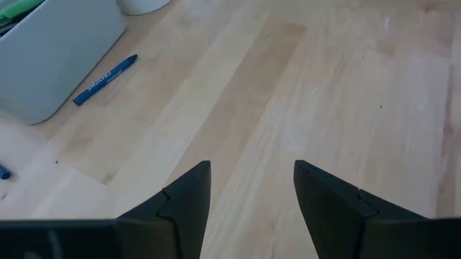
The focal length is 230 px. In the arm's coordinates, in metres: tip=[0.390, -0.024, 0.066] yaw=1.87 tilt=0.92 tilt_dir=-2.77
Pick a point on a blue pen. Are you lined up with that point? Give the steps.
Blue pen: pixel (109, 76)
Spot straight below the gripper: (255, 211)
Gap right in the image ~ -0.156 m
Gap up in the image ~ 0.152 m
Image right, in the arm's axes = (cos(yaw), sin(yaw)) = (cos(1.87), sin(1.87)) = (-0.295, 0.956)
Image up, in the arm's axes = (-sin(yaw), cos(yaw)) = (-0.956, -0.295)
Move = gap right * image right + gap up * image up = -0.156 * (-0.295, 0.956) + 0.152 * (-0.956, -0.295) = (-0.099, -0.194) m
Goal = tip + move = (0.390, -0.024) + (-0.099, -0.194) = (0.291, -0.218) m
Distance to move = sqrt((-0.099)**2 + (-0.194)**2) = 0.218 m
Lined up (within 0.02 m)? 0.218 >= 0.02, so no
